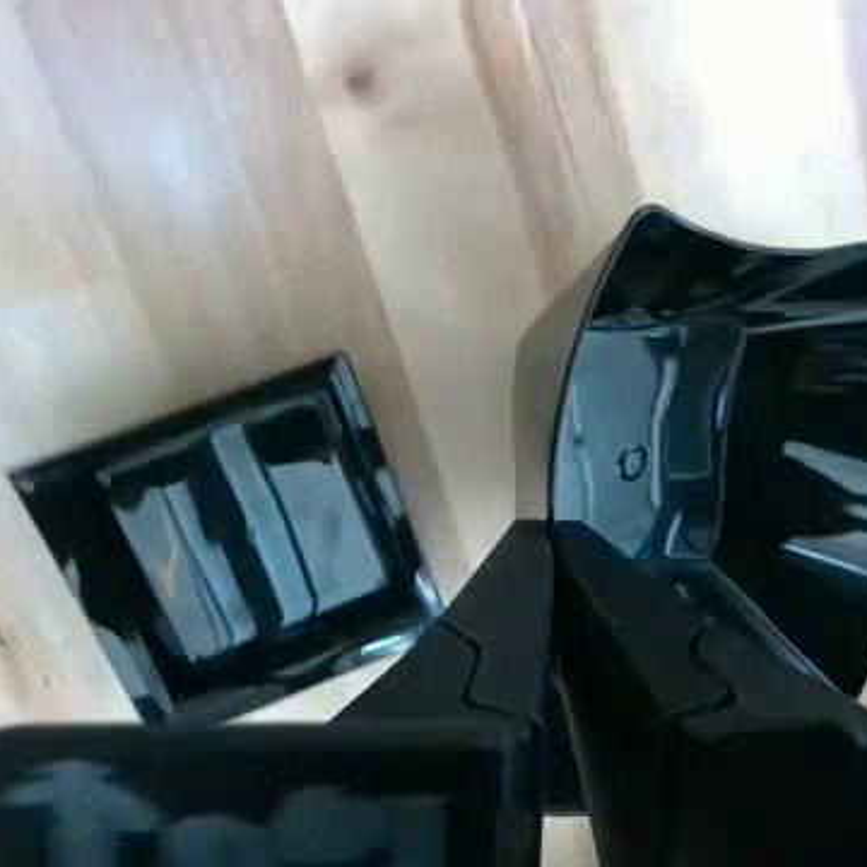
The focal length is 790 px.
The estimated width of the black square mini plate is six centimetres.
